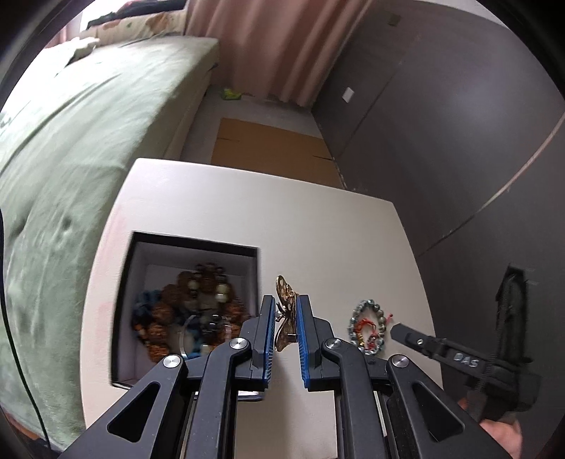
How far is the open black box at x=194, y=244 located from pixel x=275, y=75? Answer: 150.2 centimetres
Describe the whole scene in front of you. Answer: A white table stands beside a bed with a pale green cover, next to a dark grey wall. On the table are an open dark-rimmed box of beaded items and a beaded loop with something red by it, while your black gripper holds a small shiny, gold-coloured object. A pinkish curtain hangs in the background, and a flat piece of brown cardboard lies beyond the table.
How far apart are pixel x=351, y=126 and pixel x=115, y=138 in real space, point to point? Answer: 111.9 centimetres
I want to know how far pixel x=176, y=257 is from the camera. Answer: 16.4 centimetres
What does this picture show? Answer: It shows a black gripper holding a small shiny object above a white table with an open box of beaded items, beside a bed.
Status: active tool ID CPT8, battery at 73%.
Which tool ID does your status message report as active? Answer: CPT8
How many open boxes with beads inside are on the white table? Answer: There is one open box with beads inside on the table.
